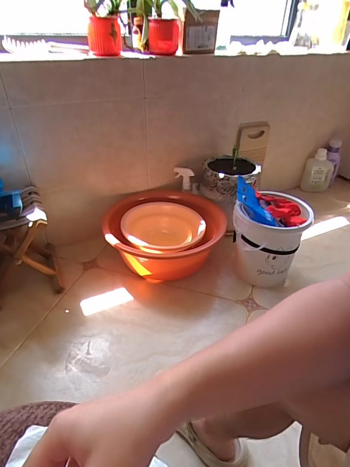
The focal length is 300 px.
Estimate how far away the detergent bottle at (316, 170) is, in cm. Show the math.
Opposite edges: (325, 148), (311, 192)
Actual size ≈ 26.6 cm
Size in the image = sqrt((325 - 311)^2 + (192 - 148)^2) = 46 px
Distance = focal length * actual size / size in the image = 300 * 26.6 / 46 = 173.5 cm
